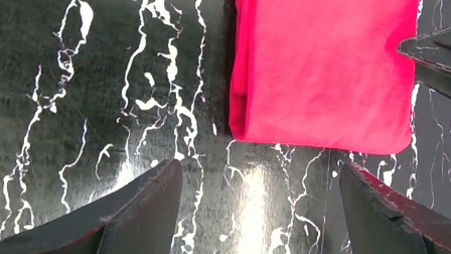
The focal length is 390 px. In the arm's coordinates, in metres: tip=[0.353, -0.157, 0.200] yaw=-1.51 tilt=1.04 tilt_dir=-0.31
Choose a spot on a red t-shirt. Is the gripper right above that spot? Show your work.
Red t-shirt: pixel (325, 46)
Going straight down, the gripper lands at: (138, 157)
Gap right in the image: about 0.163 m
Gap up in the image: about 0.104 m
Image right, in the arm's axes = (cos(yaw), sin(yaw)) = (cos(-1.51), sin(-1.51)) = (0.061, -0.998)
Image up, in the arm's axes = (-sin(yaw), cos(yaw)) = (0.998, 0.061)
Move = gap right * image right + gap up * image up = 0.163 * (0.061, -0.998) + 0.104 * (0.998, 0.061) = (0.114, -0.156) m
New position = tip + move = (0.353, -0.157) + (0.114, -0.156) = (0.467, -0.313) m
Length of the move = sqrt(0.114^2 + (-0.156)^2) = 0.193 m
Lined up (within 0.02 m)? 0.193 >= 0.02, so no
